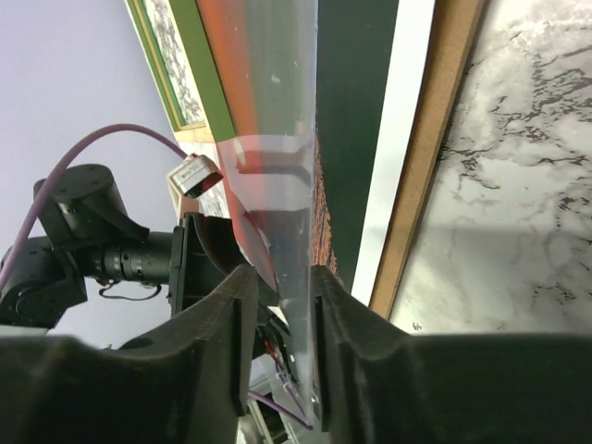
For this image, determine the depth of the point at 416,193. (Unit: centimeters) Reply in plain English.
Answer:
The camera is separated from the point at 416,193 by 13.6 centimeters.
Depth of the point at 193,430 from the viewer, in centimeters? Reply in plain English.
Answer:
The point at 193,430 has a depth from the camera of 6.4 centimeters.
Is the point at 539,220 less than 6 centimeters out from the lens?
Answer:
No
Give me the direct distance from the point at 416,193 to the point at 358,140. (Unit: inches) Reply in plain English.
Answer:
The point at 416,193 and the point at 358,140 are 1.6 inches apart.
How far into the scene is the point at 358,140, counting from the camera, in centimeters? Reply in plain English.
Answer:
The camera is separated from the point at 358,140 by 16.0 centimeters.
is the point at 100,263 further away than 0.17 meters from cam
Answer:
Yes
